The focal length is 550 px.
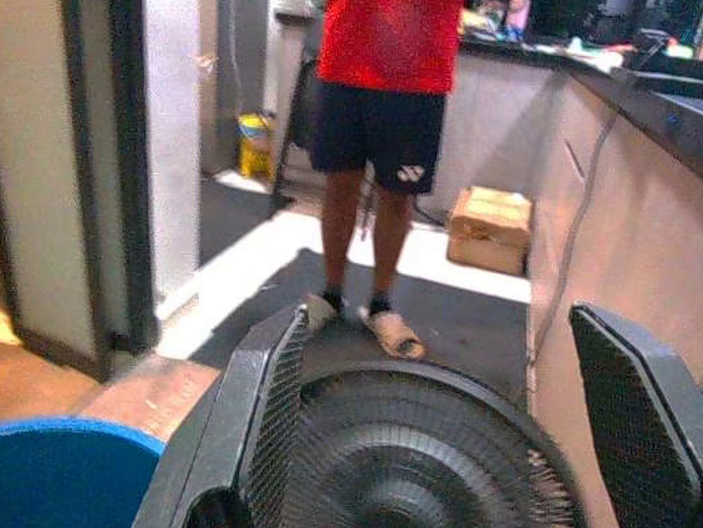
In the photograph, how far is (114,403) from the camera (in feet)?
4.01

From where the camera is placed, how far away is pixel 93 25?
103.3cm

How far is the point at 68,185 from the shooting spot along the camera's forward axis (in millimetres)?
1117

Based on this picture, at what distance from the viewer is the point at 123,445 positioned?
494 mm

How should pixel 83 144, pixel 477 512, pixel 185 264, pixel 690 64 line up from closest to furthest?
pixel 477 512, pixel 690 64, pixel 83 144, pixel 185 264

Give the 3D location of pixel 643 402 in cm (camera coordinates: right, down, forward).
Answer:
(4.3, 2.0, 8.0)

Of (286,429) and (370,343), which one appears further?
(370,343)

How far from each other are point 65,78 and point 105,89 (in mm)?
75

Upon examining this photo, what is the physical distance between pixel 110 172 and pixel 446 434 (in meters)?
0.97

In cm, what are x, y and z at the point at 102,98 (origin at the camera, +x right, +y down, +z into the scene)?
(-48.6, -32.5, 109.0)

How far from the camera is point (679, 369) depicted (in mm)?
81

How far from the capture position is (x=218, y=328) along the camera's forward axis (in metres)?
1.48

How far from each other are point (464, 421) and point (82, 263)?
3.229 ft

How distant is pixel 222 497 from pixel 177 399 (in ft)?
4.13

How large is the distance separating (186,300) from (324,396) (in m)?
1.06

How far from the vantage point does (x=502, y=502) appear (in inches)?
17.69

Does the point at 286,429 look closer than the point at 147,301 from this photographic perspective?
Yes

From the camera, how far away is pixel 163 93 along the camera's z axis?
120.4 centimetres

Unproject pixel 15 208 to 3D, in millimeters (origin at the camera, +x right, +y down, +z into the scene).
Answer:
(-706, -117, 1189)

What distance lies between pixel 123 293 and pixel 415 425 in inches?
39.35

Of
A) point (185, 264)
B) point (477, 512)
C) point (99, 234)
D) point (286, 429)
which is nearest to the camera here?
point (286, 429)

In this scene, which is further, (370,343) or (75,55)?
(370,343)

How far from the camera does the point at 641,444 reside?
3.18 inches
